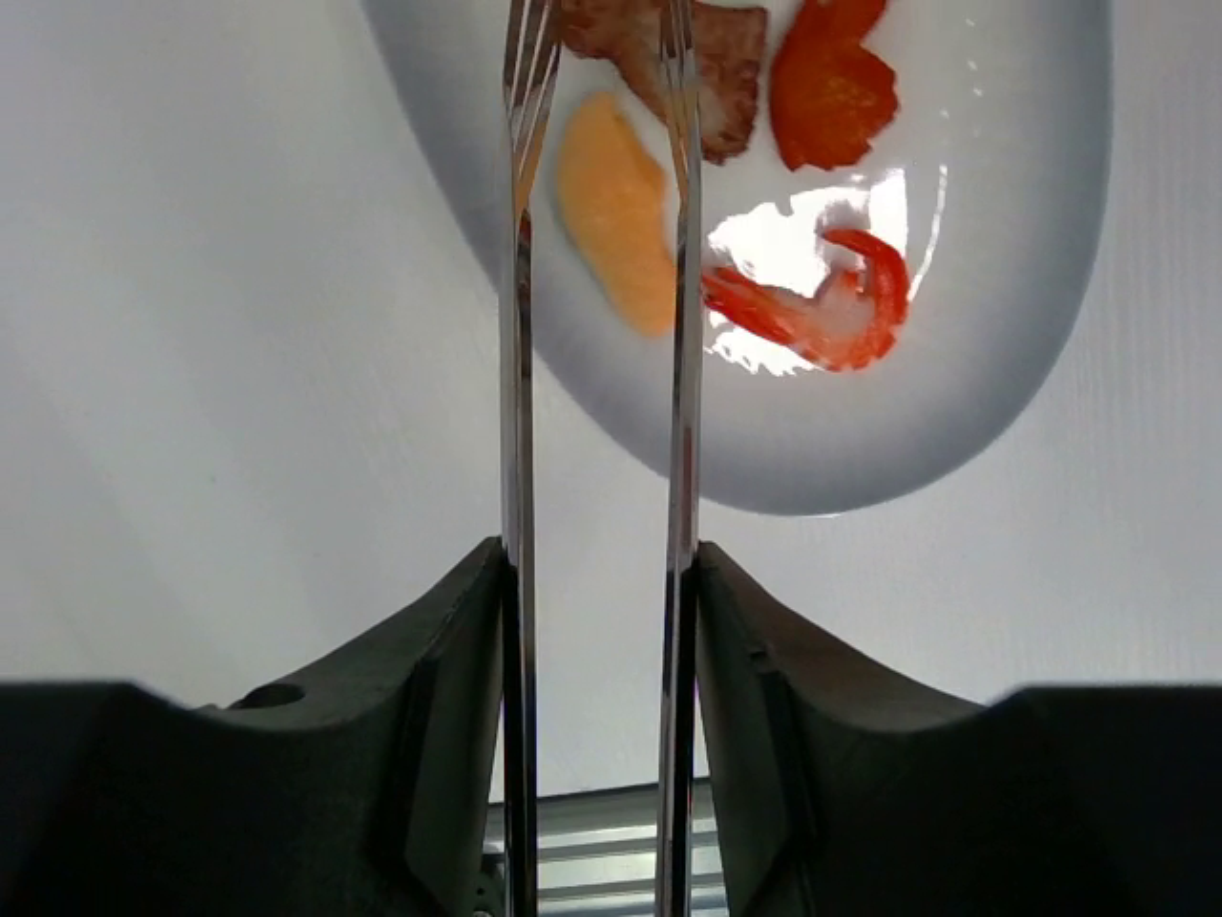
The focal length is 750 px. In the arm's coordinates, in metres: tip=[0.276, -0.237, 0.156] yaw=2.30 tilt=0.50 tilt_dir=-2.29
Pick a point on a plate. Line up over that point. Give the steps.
Plate: at (982, 182)
Where the gripper would land: (631, 395)
Gap right in the image ≈ 0.111 m
Gap up in the image ≈ 0.071 m
Image right, in the arm's axes = (cos(yaw), sin(yaw)) = (cos(2.30), sin(2.30)) = (-0.666, 0.746)
Image up, in the arm's axes = (-sin(yaw), cos(yaw)) = (-0.746, -0.666)
Move = gap right × image right + gap up × image up = 0.111 × (-0.666, 0.746) + 0.071 × (-0.746, -0.666) = (-0.127, 0.036) m
Goal = tip + move = (0.276, -0.237) + (-0.127, 0.036) = (0.149, -0.201) m
Length of the move = √((-0.127)² + 0.036²) = 0.132 m
Lined up before the move (within 0.02 m)? 0.132 ≥ 0.02, so no
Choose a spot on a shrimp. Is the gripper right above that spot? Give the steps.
Shrimp: at (842, 329)
Where the gripper would land: (631, 395)
Gap right in the image ≈ 0.071 m
Gap up in the image ≈ 0.024 m
Image right, in the arm's axes = (cos(yaw), sin(yaw)) = (cos(2.30), sin(2.30)) = (-0.666, 0.746)
Image up, in the arm's axes = (-sin(yaw), cos(yaw)) = (-0.746, -0.666)
Move = gap right × image right + gap up × image up = 0.071 × (-0.666, 0.746) + 0.024 × (-0.746, -0.666) = (-0.065, 0.037) m
Goal = tip + move = (0.276, -0.237) + (-0.065, 0.037) = (0.211, -0.200) m
Length of the move = √((-0.065)² + 0.037²) = 0.075 m
Lined up (within 0.02 m)? 0.075 ≥ 0.02, so no
